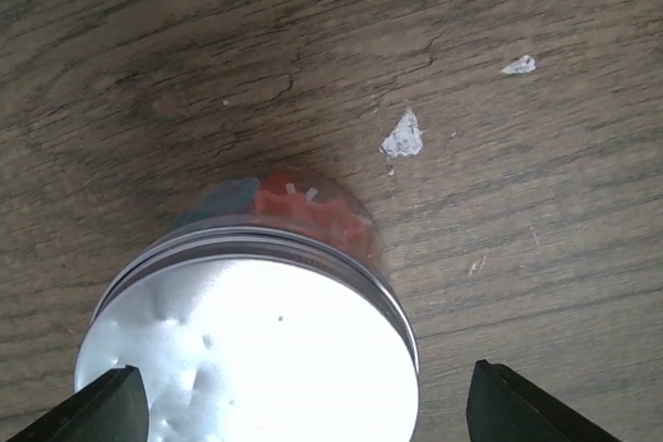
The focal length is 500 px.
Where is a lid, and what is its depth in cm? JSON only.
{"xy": [279, 374], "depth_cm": 11.4}
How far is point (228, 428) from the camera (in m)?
0.119
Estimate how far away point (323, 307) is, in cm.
10.9
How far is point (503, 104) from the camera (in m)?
0.162
